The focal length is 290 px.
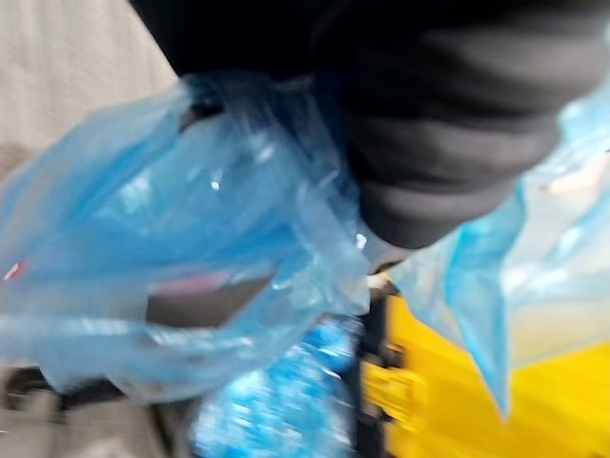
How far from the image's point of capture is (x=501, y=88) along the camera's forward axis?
0.042 meters

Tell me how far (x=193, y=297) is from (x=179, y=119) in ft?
0.155

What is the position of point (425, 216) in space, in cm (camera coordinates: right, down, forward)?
(2.5, -0.5, 6.3)

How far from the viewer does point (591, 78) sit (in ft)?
0.131

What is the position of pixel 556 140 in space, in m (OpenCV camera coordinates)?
(0.043, -0.017, 0.051)

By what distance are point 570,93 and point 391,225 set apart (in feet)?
0.123

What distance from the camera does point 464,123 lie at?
0.049m

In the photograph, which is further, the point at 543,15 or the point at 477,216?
the point at 477,216

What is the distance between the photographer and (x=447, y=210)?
0.202ft

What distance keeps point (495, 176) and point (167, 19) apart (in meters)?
0.081

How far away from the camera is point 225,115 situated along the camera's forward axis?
6.7 centimetres

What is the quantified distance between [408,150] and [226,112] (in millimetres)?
42

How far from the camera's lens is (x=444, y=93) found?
0.145 feet

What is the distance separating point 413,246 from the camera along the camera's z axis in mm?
74

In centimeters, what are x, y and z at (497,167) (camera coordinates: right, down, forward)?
(3.3, -1.3, 5.2)

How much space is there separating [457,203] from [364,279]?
3.3 centimetres

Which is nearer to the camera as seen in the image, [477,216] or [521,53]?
[521,53]

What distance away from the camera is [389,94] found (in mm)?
48

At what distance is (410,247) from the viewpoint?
7.4 cm
